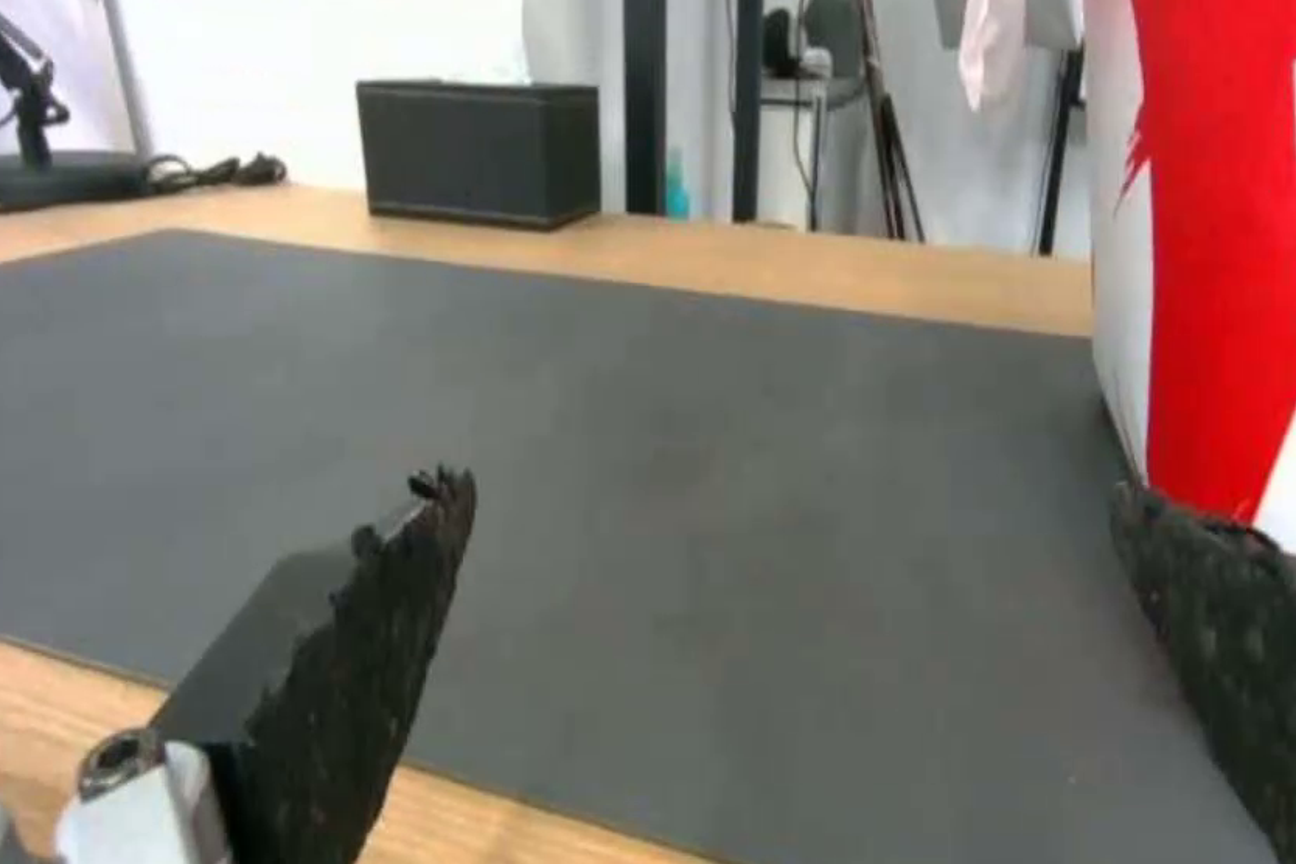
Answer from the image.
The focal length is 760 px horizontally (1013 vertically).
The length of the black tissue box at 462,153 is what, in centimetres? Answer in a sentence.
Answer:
The physical length of the black tissue box at 462,153 comes to roughly 23.1cm.
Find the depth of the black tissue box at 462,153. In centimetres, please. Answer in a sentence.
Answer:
The black tissue box at 462,153 is at a depth of 72.1cm.
